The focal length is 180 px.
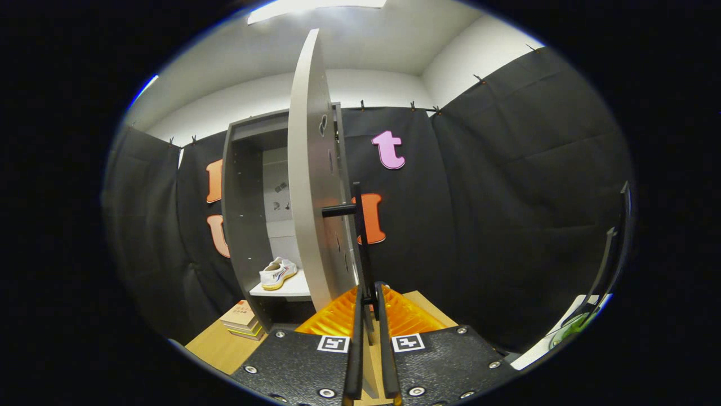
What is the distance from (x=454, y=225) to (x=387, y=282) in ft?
1.934

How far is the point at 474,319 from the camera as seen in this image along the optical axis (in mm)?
871

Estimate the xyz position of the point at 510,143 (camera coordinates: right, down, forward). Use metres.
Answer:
(0.739, -0.394, 0.671)

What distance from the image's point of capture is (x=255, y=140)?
1.786ft

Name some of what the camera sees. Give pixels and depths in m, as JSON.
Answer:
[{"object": "grey cabinet", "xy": [239, 215], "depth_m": 0.513}]

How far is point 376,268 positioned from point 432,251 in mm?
358

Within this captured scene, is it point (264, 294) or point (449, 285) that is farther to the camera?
point (449, 285)

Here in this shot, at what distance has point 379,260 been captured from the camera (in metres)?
1.014

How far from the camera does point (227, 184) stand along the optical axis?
0.452 meters

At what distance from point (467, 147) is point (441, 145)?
22.0cm

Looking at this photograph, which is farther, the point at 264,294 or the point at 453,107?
the point at 453,107

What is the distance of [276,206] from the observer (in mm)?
732

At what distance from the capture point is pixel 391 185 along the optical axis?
3.484ft

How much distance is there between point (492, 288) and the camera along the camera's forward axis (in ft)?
2.645

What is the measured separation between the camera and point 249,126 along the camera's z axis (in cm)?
47.0

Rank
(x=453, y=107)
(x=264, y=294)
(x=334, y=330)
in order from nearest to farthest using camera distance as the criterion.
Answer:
(x=334, y=330) → (x=264, y=294) → (x=453, y=107)

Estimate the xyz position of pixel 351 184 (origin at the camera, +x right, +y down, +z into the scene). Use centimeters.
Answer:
(-8.2, -17.1, 103.8)

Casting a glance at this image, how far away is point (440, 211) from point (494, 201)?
1.162 ft
